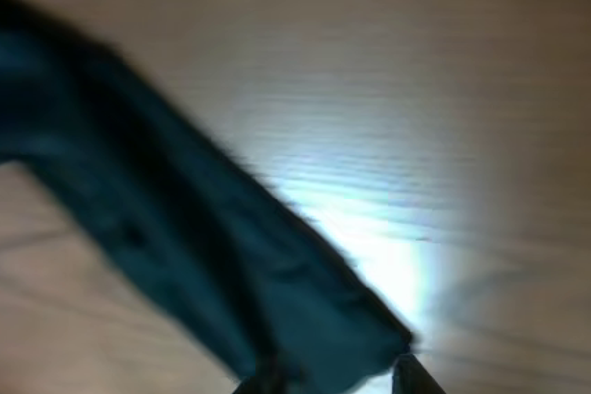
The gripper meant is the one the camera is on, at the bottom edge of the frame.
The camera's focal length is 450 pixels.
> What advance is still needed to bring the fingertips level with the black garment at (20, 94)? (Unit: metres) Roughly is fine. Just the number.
0.17
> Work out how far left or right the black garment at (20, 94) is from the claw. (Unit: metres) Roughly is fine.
0.17 to the left
